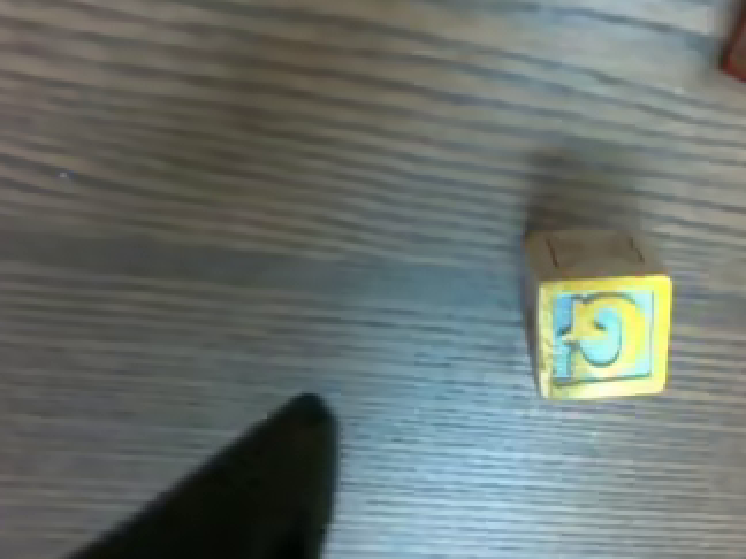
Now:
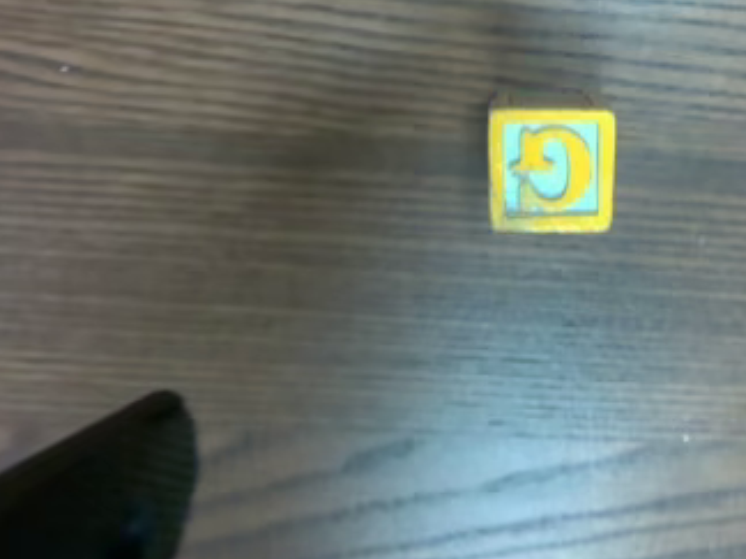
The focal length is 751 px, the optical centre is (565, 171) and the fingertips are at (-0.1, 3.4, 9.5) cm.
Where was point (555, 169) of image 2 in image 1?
[607, 337]
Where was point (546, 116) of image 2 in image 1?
[600, 284]
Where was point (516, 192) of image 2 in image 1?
[566, 360]
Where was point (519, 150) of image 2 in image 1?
[569, 319]
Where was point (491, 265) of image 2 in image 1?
[523, 396]
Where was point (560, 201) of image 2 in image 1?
[611, 366]
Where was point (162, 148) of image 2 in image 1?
[174, 266]
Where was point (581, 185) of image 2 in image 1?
[634, 351]
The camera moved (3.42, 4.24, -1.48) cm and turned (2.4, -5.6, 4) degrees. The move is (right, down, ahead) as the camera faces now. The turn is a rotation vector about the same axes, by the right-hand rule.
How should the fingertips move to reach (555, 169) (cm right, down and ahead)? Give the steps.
Match in image 1: (607, 337)
Lens distortion: small
Corrected for the turn = (607, 337) rotated by (-2.4, 5.6, -4) degrees = (695, 366)
Shift in y = 366 - 169 = 197 px
Pixels from centre = 366 - 171 = 195 px
Depth = (focal length * move down - pixels from centre * move ahead) / shift = (751 * 4.24 - 195 * (-1.48)) / 197 = (3184.24 - (-288.6)) / 197 = 3472.84 / 197 = 17.6 cm
Right of the camera = (x - centre x) * depth / focal length = (555 - 565) * 17.6 / 751 = -0.2 cm
Down from the camera = (y - centre y) * depth / focal length = (169 - 171) * 17.6 / 751 = 0.0 cm
From the fingertips = (right, down, depth) - fingertips = (-0.2, 0.0, 17.6) - (-0.1, 3.4, 9.5) = (-0.1, -3.4, 8.1) cm
Is that point where the fingertips would close? no
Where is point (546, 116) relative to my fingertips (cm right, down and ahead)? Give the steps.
Match in image 1: (600, 284)
Lens distortion: small
Corrected for the turn = (600, 284) rotated by (-2.4, 5.6, -4) degrees = (684, 312)
Shift in y = 312 - 116 = 196 px
Pixels from centre = 312 - 171 = 141 px
Depth = (focal length * move down - pixels from centre * move ahead) / shift = (751 * 4.24 - 141 * (-1.48)) / 196 = (3184.24 - (-208.68)) / 196 = 3392.92 / 196 = 17.3 cm
Right of the camera = (x - centre x) * depth / focal length = (546 - 565) * 17.3 / 751 = -0.4 cm
Down from the camera = (y - centre y) * depth / focal length = (116 - 171) * 17.3 / 751 = -1.3 cm
From the fingertips = (right, down, depth) - fingertips = (-0.4, -1.3, 17.3) - (-0.1, 3.4, 9.5) = (-0.3, -4.7, 7.8) cm
Is that point where the fingertips would close? no
